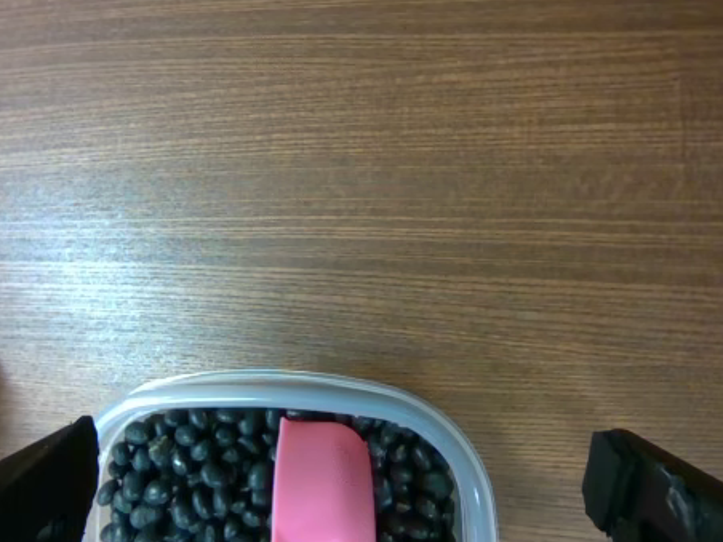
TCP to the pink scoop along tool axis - 5.1 centimeters
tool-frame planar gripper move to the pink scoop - 0.8 centimeters to the left; 8.1 centimeters down
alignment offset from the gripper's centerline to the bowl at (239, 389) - 4.1 centimeters to the left; 5.1 centimeters down
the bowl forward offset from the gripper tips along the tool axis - 8.3 centimeters
